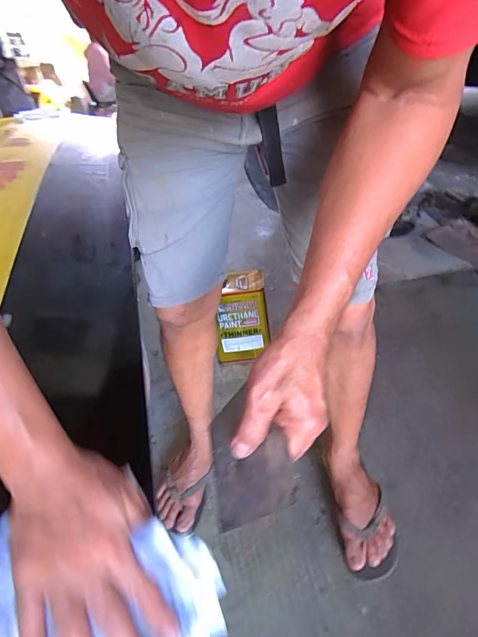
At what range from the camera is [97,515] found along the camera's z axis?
12.97 inches

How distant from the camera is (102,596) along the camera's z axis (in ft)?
1.015

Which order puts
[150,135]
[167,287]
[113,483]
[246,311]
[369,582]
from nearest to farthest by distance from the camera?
[113,483] < [150,135] < [167,287] < [369,582] < [246,311]

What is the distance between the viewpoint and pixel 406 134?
0.328 m

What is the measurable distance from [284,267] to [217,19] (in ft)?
5.211

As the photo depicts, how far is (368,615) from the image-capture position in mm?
675

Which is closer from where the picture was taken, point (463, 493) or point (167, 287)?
point (167, 287)

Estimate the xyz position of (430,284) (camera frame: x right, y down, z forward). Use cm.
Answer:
(69.2, -12.4, 145.4)

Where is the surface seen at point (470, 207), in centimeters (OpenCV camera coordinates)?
(101.9, -48.8, 177.2)

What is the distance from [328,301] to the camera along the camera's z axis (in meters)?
0.342

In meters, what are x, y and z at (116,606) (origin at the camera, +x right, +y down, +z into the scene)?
(-0.094, 0.222, 0.310)

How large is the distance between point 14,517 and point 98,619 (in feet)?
0.350

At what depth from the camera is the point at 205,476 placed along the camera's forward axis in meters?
0.882

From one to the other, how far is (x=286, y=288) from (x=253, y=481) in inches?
57.66

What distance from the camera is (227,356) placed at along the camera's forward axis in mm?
1221

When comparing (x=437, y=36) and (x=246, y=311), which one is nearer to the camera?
(x=437, y=36)

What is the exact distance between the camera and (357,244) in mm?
344

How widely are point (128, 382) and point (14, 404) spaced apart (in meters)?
0.586

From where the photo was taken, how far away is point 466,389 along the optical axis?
3.467 ft

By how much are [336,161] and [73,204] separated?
0.690m

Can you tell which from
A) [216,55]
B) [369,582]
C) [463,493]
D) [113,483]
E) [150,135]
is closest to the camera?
[216,55]

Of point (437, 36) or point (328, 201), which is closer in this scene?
point (437, 36)

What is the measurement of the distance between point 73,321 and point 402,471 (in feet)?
2.550
